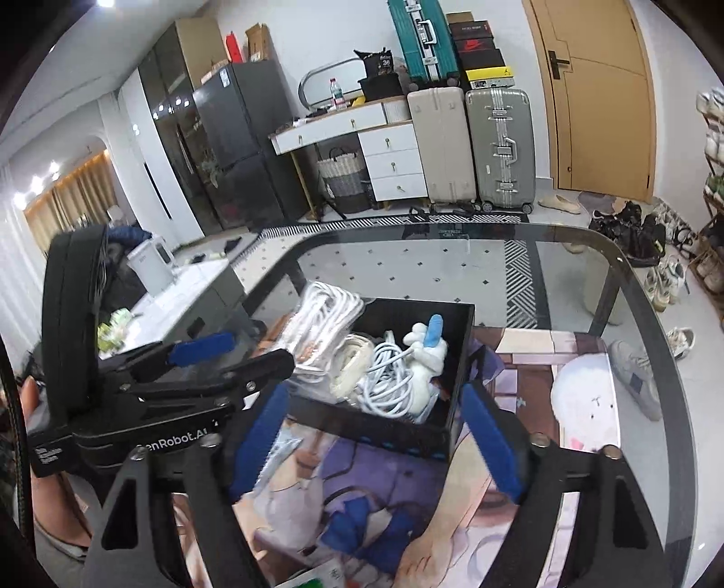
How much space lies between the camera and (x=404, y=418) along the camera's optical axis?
0.21m

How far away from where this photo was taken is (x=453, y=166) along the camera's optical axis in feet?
4.46

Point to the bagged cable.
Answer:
(323,320)

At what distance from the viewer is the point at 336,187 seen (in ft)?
5.86

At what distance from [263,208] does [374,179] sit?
0.97 m

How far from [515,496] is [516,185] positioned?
1.59m

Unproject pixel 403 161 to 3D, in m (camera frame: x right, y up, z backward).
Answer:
(0.163, 0.886, -1.448)

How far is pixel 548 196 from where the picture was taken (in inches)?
56.43

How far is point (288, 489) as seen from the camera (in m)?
0.21

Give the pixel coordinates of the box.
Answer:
(434,424)

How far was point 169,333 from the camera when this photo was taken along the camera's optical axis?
677 mm

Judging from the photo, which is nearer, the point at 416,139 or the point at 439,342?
the point at 439,342

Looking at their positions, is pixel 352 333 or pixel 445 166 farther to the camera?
pixel 445 166

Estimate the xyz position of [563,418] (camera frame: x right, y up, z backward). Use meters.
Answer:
(0.170, -0.095, -0.196)

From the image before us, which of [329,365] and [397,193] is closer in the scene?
[329,365]

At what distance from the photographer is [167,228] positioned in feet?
8.26

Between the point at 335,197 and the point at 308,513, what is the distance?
1989 millimetres

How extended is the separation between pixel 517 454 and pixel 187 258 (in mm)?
3122

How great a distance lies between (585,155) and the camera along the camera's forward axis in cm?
127.1
